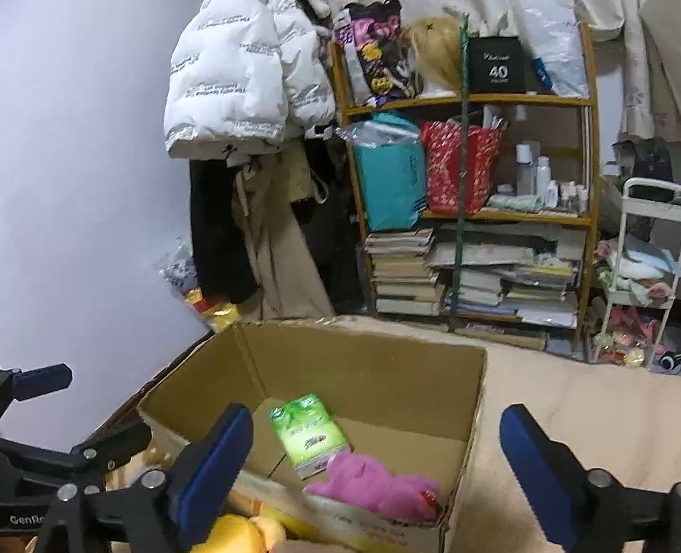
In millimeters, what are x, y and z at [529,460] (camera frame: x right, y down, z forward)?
(52, 50, 74)

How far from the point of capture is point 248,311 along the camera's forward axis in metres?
1.106

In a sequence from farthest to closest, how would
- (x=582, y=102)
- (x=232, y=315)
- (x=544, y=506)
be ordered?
1. (x=232, y=315)
2. (x=582, y=102)
3. (x=544, y=506)

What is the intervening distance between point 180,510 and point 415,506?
17.0 centimetres

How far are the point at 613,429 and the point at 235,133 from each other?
802mm

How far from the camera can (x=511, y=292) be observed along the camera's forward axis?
0.941 meters

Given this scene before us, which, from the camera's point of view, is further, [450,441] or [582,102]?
[582,102]

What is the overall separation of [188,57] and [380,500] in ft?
2.955

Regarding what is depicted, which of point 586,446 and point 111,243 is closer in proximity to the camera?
point 586,446

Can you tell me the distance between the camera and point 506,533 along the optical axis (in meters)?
0.180

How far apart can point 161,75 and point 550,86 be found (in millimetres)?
1232

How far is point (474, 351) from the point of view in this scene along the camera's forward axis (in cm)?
22.8

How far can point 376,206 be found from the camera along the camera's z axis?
37.48 inches

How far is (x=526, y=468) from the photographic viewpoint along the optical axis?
2.93 inches

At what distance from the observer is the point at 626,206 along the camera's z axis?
1.758ft

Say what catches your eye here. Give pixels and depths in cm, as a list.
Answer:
- white trolley (645, 274): 57.6 cm
- pink plush toy (379, 485): 20.3 cm
- open cardboard box (379, 363): 27.6 cm
- green tissue pack (309, 435): 27.5 cm

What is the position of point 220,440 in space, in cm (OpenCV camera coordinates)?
(-3.5, 4.5, 8.4)

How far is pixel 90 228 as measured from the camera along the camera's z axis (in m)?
0.860
